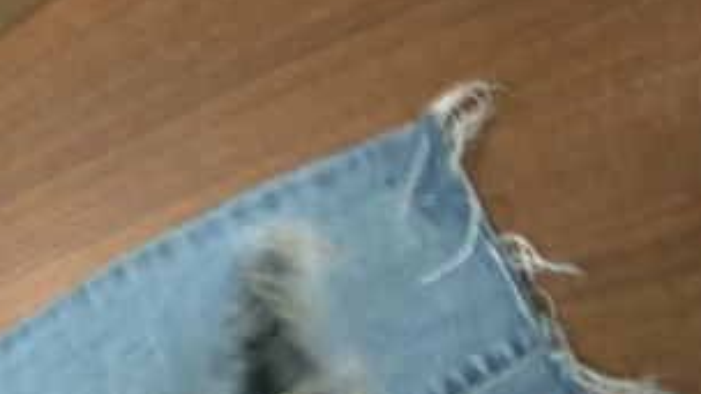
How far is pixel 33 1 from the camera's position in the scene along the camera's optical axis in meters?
0.392

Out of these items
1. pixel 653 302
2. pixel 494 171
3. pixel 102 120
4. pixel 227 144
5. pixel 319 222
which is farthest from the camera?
pixel 102 120

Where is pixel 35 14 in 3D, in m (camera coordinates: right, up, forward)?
(-0.174, 0.101, 0.401)

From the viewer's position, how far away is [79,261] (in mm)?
366

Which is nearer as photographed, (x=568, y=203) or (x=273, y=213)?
(x=568, y=203)

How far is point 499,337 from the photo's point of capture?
284mm

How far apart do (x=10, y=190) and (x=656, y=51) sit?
31.5 cm

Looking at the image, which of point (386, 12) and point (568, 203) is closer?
point (568, 203)

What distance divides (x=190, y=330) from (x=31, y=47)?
7.43 inches

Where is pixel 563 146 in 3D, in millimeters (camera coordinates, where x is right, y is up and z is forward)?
(76, 18, 286)

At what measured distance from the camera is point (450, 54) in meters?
0.307

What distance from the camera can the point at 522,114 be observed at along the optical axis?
29.3cm

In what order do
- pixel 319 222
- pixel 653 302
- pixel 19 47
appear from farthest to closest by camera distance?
1. pixel 19 47
2. pixel 319 222
3. pixel 653 302

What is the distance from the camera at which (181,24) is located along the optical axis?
0.361 metres

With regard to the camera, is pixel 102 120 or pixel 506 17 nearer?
pixel 506 17

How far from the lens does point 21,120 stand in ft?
1.293

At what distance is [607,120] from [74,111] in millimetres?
254

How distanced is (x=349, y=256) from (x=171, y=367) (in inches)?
3.96

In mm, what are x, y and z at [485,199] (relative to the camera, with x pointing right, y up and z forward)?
(50, -1, 293)

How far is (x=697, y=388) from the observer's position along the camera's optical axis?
0.844 ft

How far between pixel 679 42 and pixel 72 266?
0.282 meters

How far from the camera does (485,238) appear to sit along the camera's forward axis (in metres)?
0.291

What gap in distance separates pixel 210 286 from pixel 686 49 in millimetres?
206
